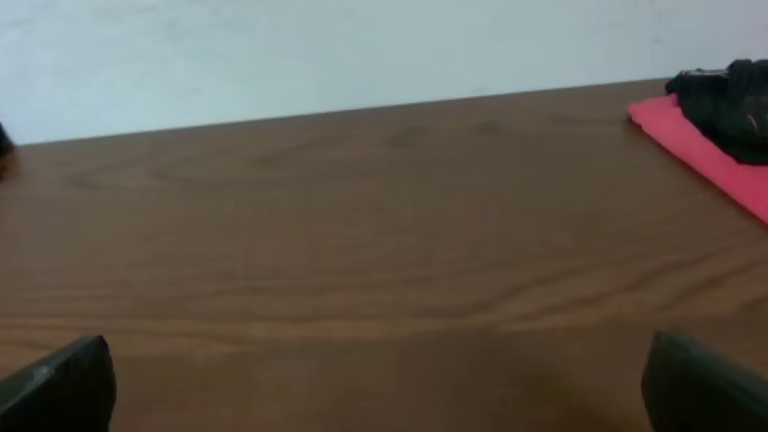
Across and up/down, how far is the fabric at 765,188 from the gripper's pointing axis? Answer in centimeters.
27.2 right; 8.9 down
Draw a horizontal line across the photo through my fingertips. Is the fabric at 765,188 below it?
no
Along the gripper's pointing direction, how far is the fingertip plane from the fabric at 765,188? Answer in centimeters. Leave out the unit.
26.8
